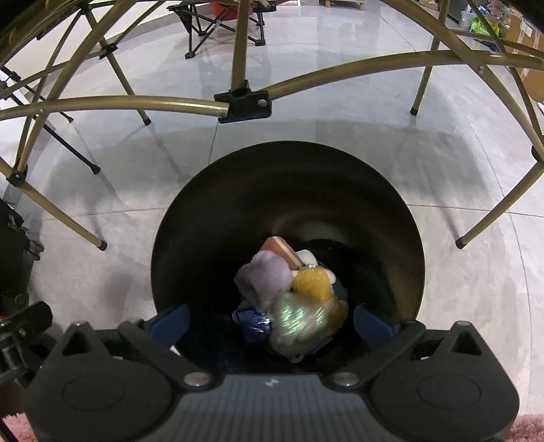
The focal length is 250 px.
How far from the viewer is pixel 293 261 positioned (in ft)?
1.225

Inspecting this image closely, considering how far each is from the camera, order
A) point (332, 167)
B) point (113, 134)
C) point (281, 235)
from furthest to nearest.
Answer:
1. point (113, 134)
2. point (281, 235)
3. point (332, 167)

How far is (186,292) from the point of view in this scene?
0.232 meters

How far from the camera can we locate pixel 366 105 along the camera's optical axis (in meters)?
0.615

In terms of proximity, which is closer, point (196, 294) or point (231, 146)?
point (196, 294)

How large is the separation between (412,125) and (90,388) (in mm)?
792

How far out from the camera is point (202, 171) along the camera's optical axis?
215 mm

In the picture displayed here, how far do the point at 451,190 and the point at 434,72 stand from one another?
66.2 cm

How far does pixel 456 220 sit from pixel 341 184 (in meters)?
0.416

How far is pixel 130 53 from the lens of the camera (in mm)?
1011

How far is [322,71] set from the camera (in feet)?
0.555

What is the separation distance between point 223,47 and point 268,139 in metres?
0.689

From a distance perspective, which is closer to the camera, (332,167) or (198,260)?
(332,167)

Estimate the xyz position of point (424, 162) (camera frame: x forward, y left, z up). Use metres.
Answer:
(0.531, -0.381, 0.211)

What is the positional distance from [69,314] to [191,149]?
1.756ft

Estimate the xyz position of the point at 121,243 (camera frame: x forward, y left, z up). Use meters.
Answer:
(0.517, 0.358, 0.007)

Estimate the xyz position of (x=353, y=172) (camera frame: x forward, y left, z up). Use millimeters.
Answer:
(221, -74, 68)

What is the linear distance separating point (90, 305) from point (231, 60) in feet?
3.097

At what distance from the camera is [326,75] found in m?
0.170

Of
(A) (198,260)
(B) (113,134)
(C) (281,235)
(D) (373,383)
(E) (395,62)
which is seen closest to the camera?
(D) (373,383)

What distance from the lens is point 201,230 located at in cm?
25.5

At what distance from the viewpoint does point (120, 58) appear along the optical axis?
1002mm

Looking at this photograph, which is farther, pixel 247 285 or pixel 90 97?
pixel 247 285
